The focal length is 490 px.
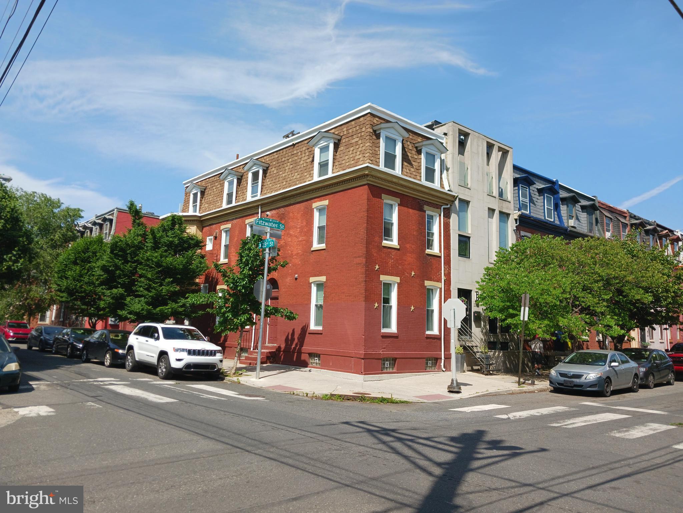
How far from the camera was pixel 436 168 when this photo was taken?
2334 cm

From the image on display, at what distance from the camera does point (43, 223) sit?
48.5 m

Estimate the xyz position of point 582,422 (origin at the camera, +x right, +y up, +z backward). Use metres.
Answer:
(5.31, -3.66, -10.84)

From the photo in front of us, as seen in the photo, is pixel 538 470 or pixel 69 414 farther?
pixel 69 414

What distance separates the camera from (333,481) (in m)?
5.86

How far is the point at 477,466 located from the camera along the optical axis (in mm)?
6824

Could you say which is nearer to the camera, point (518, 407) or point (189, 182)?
point (518, 407)

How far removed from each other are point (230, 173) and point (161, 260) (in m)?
6.40

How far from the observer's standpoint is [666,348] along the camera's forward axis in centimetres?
4319

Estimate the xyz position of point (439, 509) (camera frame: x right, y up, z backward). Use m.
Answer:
(1.00, -2.60, -5.07)

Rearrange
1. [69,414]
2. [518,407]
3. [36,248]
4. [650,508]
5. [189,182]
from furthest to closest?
[36,248] → [189,182] → [518,407] → [69,414] → [650,508]

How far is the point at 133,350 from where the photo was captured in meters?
18.0

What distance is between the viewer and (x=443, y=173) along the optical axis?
78.5ft

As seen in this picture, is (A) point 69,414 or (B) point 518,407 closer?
(A) point 69,414

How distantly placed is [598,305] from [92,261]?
3045cm

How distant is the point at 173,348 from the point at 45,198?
138 ft

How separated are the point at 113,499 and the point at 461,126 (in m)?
23.5

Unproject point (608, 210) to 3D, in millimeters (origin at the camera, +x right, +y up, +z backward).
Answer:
(20126, 3461, -37219)

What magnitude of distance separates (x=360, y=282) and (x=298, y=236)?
4955 millimetres

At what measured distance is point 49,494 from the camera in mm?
5203

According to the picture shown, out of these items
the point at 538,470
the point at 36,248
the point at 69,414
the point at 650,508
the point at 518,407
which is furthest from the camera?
the point at 36,248

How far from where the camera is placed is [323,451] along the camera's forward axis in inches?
285

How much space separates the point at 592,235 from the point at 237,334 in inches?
976
